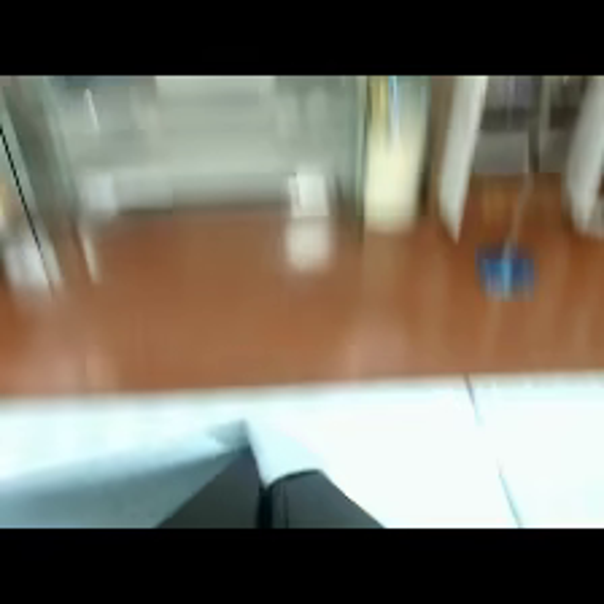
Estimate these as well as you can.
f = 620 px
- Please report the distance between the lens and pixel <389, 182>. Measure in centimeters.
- approximately 125.3 centimeters
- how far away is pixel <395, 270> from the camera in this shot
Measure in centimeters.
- approximately 116.0 centimeters
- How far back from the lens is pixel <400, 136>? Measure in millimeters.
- approximately 1185 millimeters
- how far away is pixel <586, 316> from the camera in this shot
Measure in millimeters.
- approximately 1036 millimeters
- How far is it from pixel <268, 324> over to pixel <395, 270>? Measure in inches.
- approximately 11.1 inches
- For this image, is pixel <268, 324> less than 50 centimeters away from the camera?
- no
